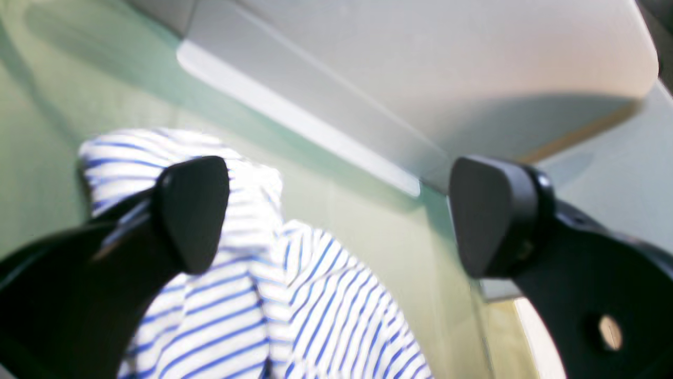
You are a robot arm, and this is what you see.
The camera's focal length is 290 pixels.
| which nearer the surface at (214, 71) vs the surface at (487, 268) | The surface at (487, 268) |
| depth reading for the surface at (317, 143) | 500 mm |
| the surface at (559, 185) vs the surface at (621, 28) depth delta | 205 mm |
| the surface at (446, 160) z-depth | 607 mm |
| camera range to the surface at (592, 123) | 525 mm |
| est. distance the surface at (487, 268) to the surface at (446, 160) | 570 mm |
